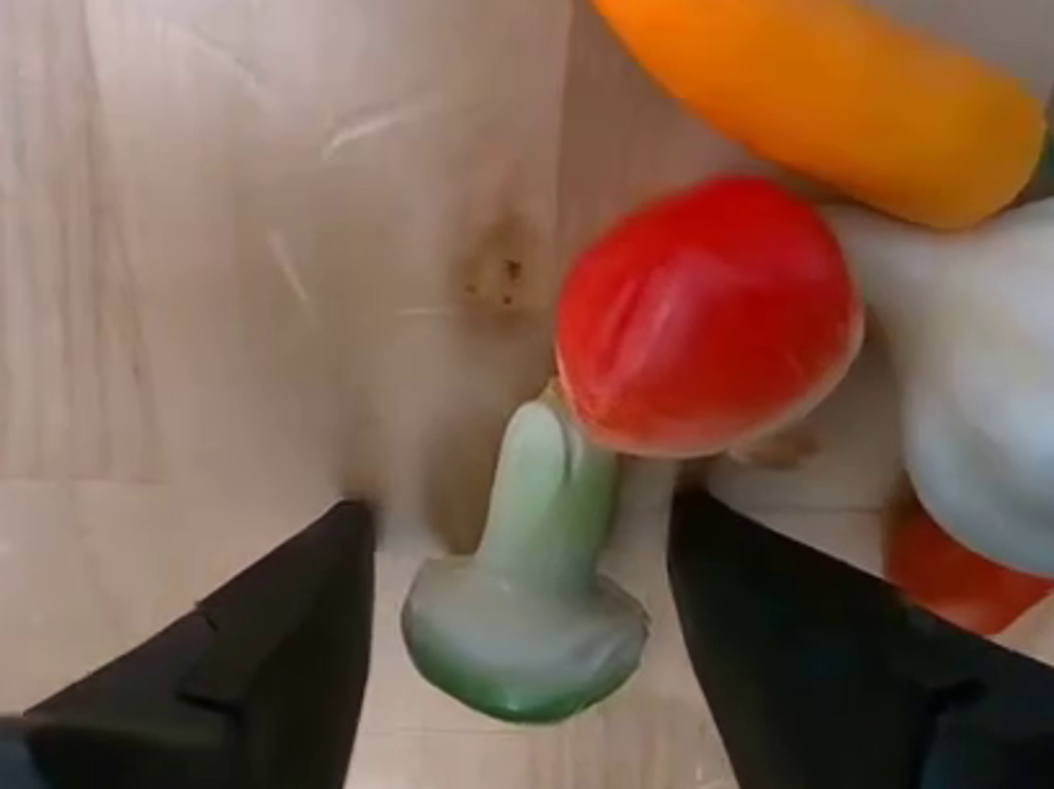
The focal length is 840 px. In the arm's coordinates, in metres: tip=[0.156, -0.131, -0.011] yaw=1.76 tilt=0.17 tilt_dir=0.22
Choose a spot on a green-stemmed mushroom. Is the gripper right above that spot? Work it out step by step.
Green-stemmed mushroom: pixel (524, 630)
Where the gripper would land: (519, 550)
Error right in the image ≈ -0.002 m
Error up in the image ≈ 0.005 m, ignoring height (the point only appears below the landing spot because of the viewpoint)
Image right, in the arm's axes = (cos(yaw), sin(yaw)) = (cos(1.76), sin(1.76)) = (-0.188, 0.982)
Image up, in the arm's axes = (-sin(yaw), cos(yaw)) = (-0.982, -0.188)
Move = error right × image right + error up × image up = -0.002 × (-0.188, 0.982) + 0.005 × (-0.982, -0.188) = (-0.005, -0.003) m
Target = tip + move = (0.156, -0.131) + (-0.005, -0.003) = (0.151, -0.134) m
Length of the move = √((-0.005)² + (-0.003)²) = 0.006 m
Lined up (within 0.02 m)? 0.006 < 0.02, so yes
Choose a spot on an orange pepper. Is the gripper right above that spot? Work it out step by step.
Orange pepper: pixel (851, 99)
Where the gripper would land: (519, 550)
Error right in the image ≈ 0.023 m
Error up in the image ≈ 0.059 m
Image right, in the arm's axes = (cos(yaw), sin(yaw)) = (cos(1.76), sin(1.76)) = (-0.188, 0.982)
Image up, in the arm's axes = (-sin(yaw), cos(yaw)) = (-0.982, -0.188)
Move = error right × image right + error up × image up = 0.023 × (-0.188, 0.982) + 0.059 × (-0.982, -0.188) = (-0.062, 0.011) m
Target = tip + move = (0.156, -0.131) + (-0.062, 0.011) = (0.094, -0.120) m
Length of the move = √((-0.062)² + 0.011²) = 0.063 m
Lined up (within 0.02 m)? 0.063 ≥ 0.02, so no
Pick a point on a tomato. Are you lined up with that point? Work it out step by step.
Tomato: pixel (707, 310)
Where the gripper would land: (519, 550)
Error right in the image ≈ 0.012 m
Error up in the image ≈ 0.045 m
Image right, in the arm's axes = (cos(yaw), sin(yaw)) = (cos(1.76), sin(1.76)) = (-0.188, 0.982)
Image up, in the arm's axes = (-sin(yaw), cos(yaw)) = (-0.982, -0.188)
Move = error right × image right + error up × image up = 0.012 × (-0.188, 0.982) + 0.045 × (-0.982, -0.188) = (-0.046, 0.003) m
Target = tip + move = (0.156, -0.131) + (-0.046, 0.003) = (0.110, -0.128) m
Length of the move = √((-0.046)² + 0.003²) = 0.046 m
Lined up (within 0.02 m)? 0.046 ≥ 0.02, so no
